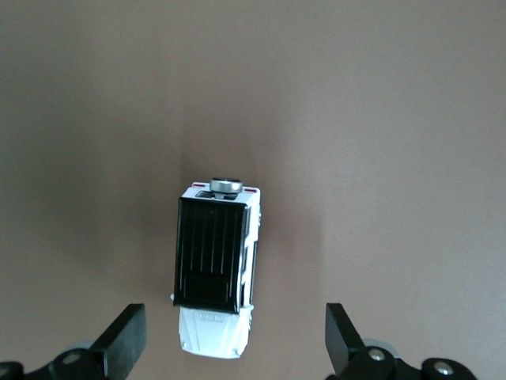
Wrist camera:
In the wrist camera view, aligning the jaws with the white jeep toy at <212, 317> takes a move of 2 centimeters to the left and 2 centimeters down.
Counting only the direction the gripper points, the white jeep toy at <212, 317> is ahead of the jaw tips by 3 centimeters.
